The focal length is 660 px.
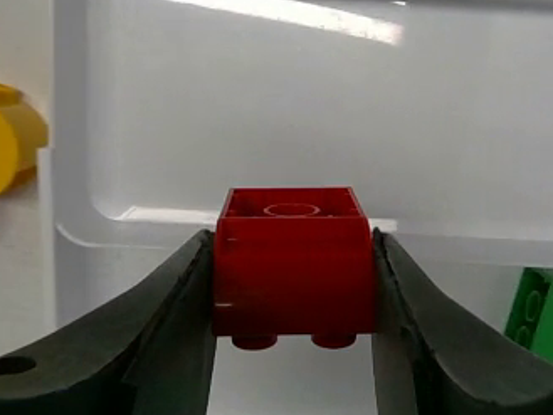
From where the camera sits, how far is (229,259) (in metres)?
0.134

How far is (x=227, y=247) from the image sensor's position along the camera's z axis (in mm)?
136

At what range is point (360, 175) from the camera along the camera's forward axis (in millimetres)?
276

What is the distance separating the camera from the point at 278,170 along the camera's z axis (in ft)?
0.909

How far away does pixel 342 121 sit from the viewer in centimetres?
27.2

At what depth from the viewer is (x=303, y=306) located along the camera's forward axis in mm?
134

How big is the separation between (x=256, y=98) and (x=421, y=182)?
77mm

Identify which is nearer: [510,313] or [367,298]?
[367,298]

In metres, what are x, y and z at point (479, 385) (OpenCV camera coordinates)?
(0.021, 0.018, 0.068)

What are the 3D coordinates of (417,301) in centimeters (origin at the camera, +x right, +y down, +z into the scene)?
(2.2, 1.4, 10.1)

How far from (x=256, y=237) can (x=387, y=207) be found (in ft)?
0.491

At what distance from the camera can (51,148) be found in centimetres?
24.3

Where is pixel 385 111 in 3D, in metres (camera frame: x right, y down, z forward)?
(0.046, -0.040, 0.270)

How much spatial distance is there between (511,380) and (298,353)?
23.1cm

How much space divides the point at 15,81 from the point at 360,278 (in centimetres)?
20.3

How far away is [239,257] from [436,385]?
6.9 centimetres

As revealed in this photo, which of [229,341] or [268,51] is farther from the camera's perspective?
[229,341]

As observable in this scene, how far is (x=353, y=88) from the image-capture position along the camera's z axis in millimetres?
268

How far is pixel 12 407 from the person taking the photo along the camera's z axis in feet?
0.162

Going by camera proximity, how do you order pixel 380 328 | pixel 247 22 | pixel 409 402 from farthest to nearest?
1. pixel 247 22
2. pixel 380 328
3. pixel 409 402

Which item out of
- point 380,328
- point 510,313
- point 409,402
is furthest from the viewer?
point 510,313

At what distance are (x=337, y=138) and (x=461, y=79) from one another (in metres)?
0.057

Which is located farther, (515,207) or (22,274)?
(22,274)
